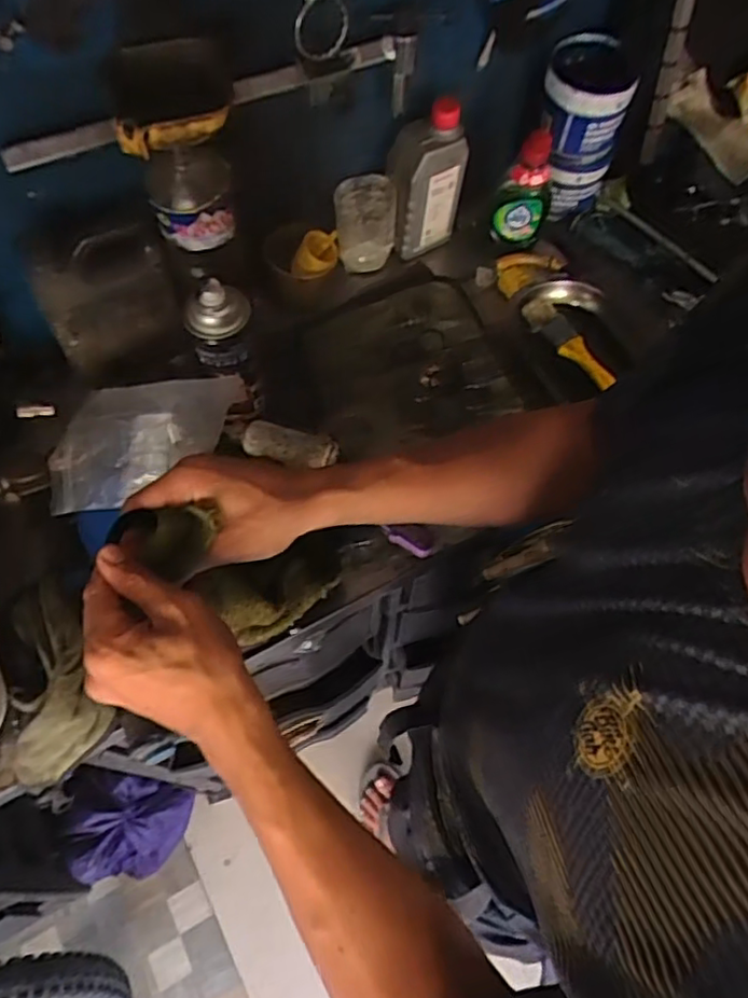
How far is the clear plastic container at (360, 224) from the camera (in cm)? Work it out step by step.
Opposite edges: (362, 175), (372, 273)
Actual span ≈ 11.7 cm
Span in the image = sqrt((372 - 362)^2 + (273 - 175)^2) = 99 px
Focal length ≈ 680 px
Distance from the camera = focal length * actual span / span in the image = 680 * 11.7 / 99 = 80.4 cm
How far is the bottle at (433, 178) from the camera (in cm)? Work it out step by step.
Opposite edges: (433, 104), (448, 240)
Actual span ≈ 15.9 cm
Span in the image = sqrt((448 - 433)^2 + (240 - 104)^2) = 137 px
Distance from the camera = focal length * actual span / span in the image = 680 * 15.9 / 137 = 78.9 cm
